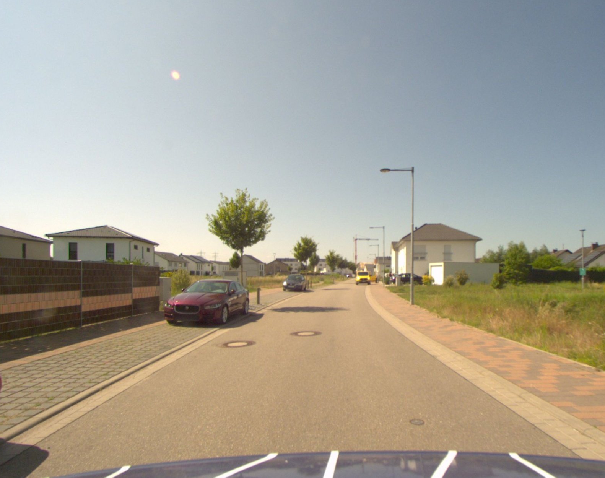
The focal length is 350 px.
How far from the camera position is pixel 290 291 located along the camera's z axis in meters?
29.8

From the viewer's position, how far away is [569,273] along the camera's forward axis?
3838 cm

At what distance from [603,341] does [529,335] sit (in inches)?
61.0

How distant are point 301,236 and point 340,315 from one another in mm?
22434

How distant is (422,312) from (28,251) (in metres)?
57.0

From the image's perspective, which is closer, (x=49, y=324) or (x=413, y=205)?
(x=49, y=324)

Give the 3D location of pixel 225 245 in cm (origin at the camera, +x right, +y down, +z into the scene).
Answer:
(-363, 37, 1748)

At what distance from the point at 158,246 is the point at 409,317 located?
177ft

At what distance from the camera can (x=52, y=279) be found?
941 centimetres

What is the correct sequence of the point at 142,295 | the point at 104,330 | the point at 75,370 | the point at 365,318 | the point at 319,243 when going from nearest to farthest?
the point at 75,370
the point at 104,330
the point at 365,318
the point at 142,295
the point at 319,243

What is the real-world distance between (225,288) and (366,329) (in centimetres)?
583

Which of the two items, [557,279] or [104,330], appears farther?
[557,279]

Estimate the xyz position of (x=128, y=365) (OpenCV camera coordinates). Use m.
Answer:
(-3.27, 2.42, 6.78)

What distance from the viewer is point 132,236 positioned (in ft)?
158

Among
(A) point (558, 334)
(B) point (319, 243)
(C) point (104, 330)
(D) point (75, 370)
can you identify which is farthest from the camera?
(B) point (319, 243)

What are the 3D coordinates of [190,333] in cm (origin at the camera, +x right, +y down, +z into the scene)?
(-323, 280, 1040)

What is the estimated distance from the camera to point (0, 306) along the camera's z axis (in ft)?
26.2

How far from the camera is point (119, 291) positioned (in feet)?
39.8

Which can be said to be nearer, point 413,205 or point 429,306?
point 429,306

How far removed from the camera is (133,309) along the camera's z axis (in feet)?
42.1

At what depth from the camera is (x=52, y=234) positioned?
156 feet

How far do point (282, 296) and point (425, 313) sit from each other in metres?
13.9

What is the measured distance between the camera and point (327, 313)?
14.5 metres
